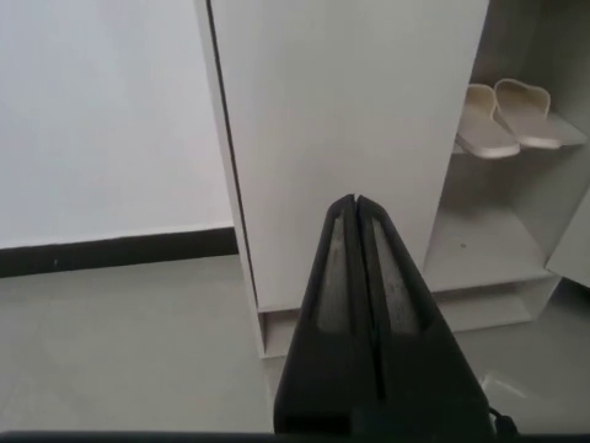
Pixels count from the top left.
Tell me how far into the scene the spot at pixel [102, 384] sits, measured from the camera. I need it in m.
0.681

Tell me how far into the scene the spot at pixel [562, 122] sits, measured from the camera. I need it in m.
0.573

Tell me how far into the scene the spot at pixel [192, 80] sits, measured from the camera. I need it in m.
0.639

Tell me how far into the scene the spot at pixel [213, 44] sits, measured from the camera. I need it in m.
0.340

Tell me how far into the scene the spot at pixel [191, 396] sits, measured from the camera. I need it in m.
0.659

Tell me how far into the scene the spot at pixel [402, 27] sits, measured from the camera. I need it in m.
0.350

